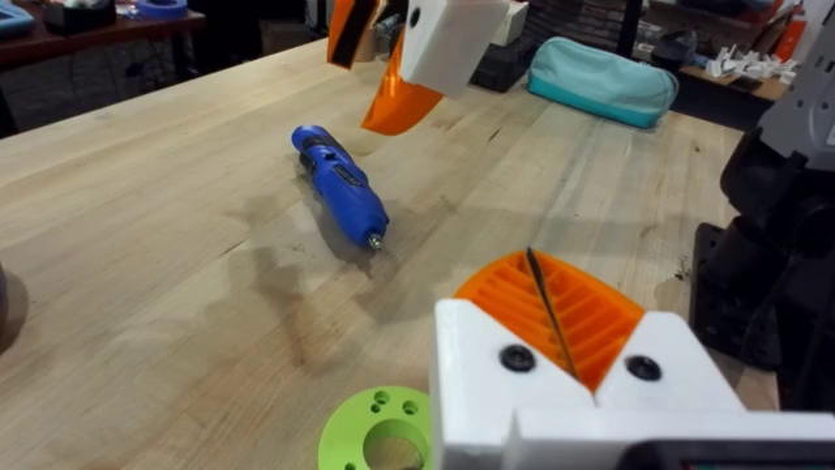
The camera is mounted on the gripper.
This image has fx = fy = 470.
Q: How much does the teal pouch measure along its longest side?
A: 23.6 cm
Q: Can you tell how far the lime-green disc is from the camera?
A: 29.3 cm
Q: Hey, how wide's the teal pouch?
A: 10.2 cm
Q: Tell me how far it is between the teal pouch at (x=602, y=78) and the lime-green disc at (x=372, y=431).
A: 70.3 cm
